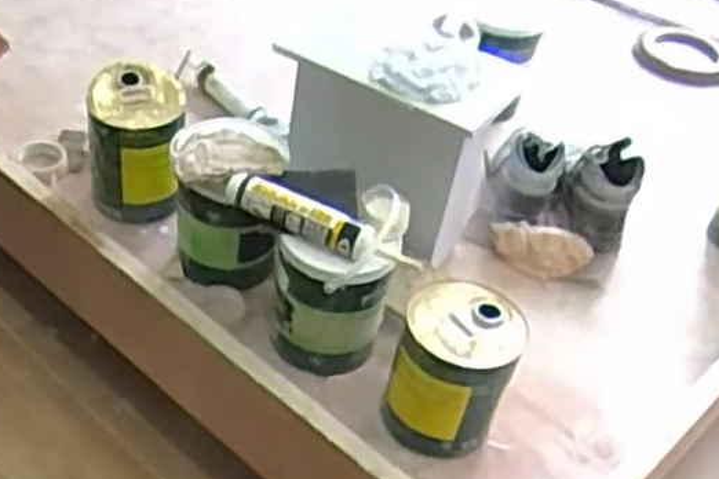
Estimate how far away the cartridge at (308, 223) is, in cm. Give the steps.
Endpoints: (227, 184), (372, 250)
Real size ~ 22.0 cm
Apparent size = sqrt((372 - 227)**2 + (250 - 184)**2) = 159 px
Focal length ~ 970 px
Depth = focal length * real size / apparent size = 970 * 22.0 / 159 = 134.2 cm
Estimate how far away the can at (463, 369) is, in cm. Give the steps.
Endpoints: (484, 286), (412, 449)
Real size ~ 24.8 cm
Apparent size = sqrt((484 - 412)**2 + (449 - 286)**2) = 178 px
Depth = focal length * real size / apparent size = 970 * 24.8 / 178 = 135.1 cm
